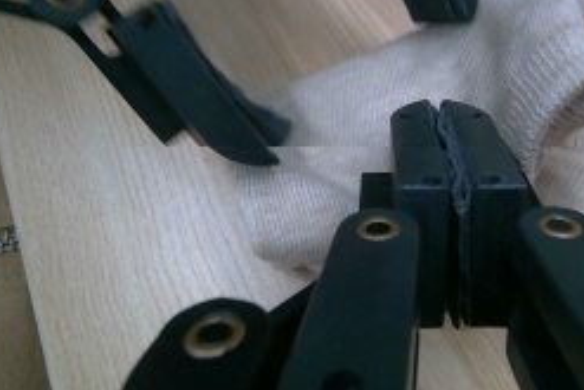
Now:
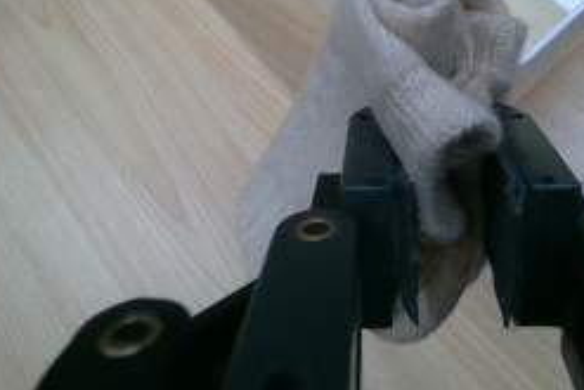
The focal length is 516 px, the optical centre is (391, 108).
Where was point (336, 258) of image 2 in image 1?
on the gripper
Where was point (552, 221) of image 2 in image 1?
on the gripper
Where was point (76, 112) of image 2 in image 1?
out of view
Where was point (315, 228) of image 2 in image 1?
on the gripper
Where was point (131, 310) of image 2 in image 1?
on the gripper
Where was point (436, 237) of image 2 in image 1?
on the gripper
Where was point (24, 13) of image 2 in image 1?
out of view
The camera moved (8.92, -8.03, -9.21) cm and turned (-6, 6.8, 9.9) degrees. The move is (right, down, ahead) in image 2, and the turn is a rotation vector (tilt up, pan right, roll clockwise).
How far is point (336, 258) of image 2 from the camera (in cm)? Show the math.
Same point in image 1: it moves with the camera, so can't triangulate
Estimated depth ≈ 6.2 cm
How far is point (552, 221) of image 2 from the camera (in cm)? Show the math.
Same point in image 1: it moves with the camera, so can't triangulate
Estimated depth ≈ 7.2 cm
